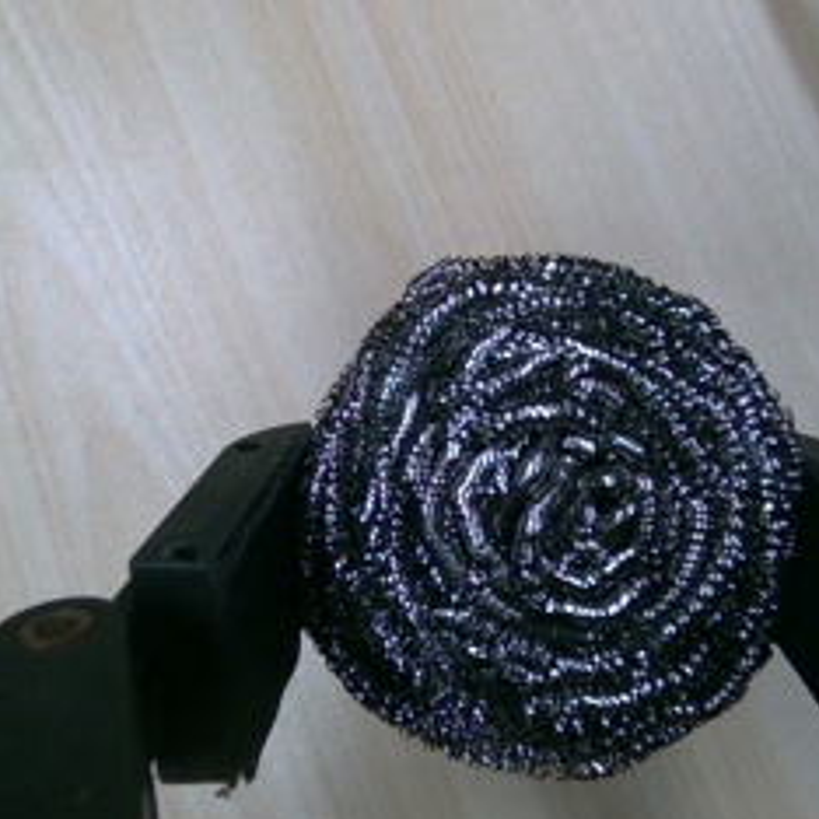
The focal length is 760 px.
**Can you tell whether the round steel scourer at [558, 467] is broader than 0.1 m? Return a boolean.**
False

